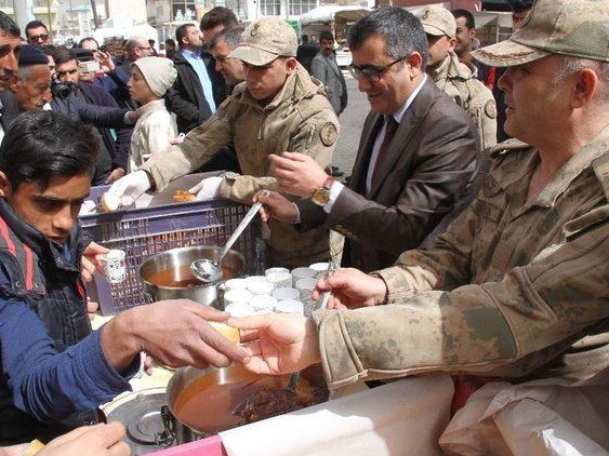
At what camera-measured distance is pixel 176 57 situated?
19.3 ft

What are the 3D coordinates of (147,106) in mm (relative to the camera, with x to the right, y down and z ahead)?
(-1263, -979, 4337)

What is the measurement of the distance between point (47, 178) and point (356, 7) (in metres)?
39.6

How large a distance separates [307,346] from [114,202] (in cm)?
172

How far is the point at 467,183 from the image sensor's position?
2.45 m

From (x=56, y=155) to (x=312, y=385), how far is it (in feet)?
3.50

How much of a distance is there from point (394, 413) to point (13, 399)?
97 cm

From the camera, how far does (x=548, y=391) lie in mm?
1246

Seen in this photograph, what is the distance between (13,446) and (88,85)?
16.1ft

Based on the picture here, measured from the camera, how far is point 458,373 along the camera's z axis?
1391mm

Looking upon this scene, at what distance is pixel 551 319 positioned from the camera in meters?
1.26

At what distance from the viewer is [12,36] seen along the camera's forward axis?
138 inches

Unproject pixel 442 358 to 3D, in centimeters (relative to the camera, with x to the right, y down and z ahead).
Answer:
(33, 31, 131)

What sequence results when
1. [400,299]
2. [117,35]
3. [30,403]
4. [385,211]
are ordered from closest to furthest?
[30,403]
[400,299]
[385,211]
[117,35]

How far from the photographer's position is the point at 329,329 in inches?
52.4

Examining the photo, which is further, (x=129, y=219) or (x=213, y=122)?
(x=213, y=122)

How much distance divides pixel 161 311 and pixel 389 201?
1449 mm

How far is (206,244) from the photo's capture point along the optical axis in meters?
2.89

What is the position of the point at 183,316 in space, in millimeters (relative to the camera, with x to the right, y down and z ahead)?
(-296, 215, 1317)

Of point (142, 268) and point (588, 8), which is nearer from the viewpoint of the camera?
point (588, 8)

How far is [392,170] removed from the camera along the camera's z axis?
2511 mm

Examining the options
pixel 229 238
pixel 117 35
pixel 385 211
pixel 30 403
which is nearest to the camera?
pixel 30 403

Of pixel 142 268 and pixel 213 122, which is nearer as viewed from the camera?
pixel 142 268
